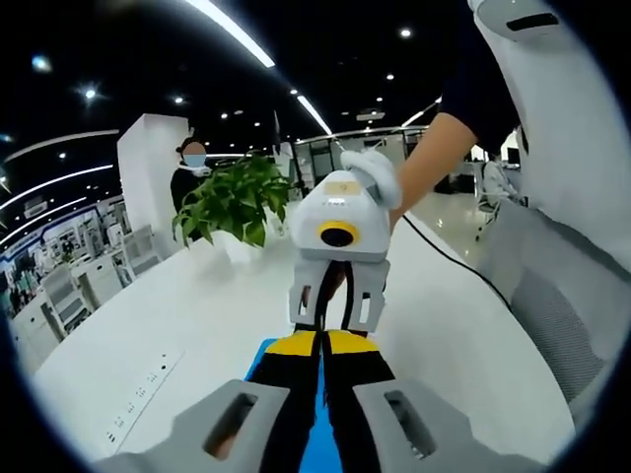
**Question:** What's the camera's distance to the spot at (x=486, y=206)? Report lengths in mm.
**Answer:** 1827 mm

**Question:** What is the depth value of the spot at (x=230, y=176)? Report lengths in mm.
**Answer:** 582 mm

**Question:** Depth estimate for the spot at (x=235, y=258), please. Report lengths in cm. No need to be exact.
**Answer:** 65 cm

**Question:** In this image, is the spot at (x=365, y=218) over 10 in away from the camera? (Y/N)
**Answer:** N

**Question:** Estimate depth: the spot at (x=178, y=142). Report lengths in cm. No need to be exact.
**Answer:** 265 cm

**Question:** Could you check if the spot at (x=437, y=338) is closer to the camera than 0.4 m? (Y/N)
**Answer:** Y

